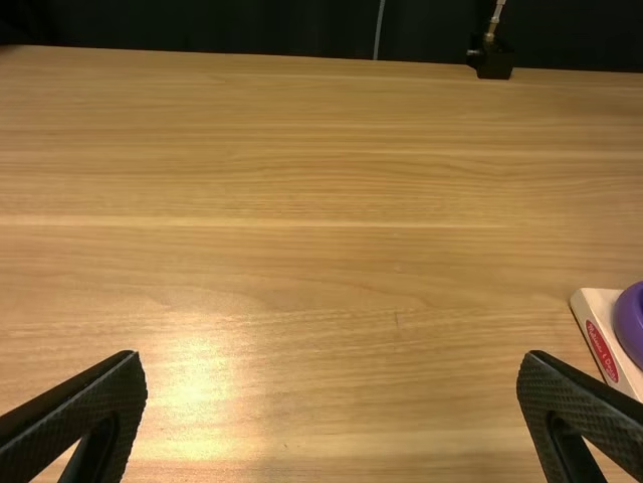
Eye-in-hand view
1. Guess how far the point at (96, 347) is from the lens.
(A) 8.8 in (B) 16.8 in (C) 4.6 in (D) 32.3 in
(A)
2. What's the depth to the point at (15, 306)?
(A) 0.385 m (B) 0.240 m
(B)
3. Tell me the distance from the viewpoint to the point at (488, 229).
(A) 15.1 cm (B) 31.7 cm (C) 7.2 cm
(B)
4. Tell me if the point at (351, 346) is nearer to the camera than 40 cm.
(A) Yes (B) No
(A)
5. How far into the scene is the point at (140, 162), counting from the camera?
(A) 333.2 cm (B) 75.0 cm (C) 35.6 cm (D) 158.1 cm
(C)
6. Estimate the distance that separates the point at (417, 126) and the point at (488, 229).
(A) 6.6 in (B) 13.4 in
(A)
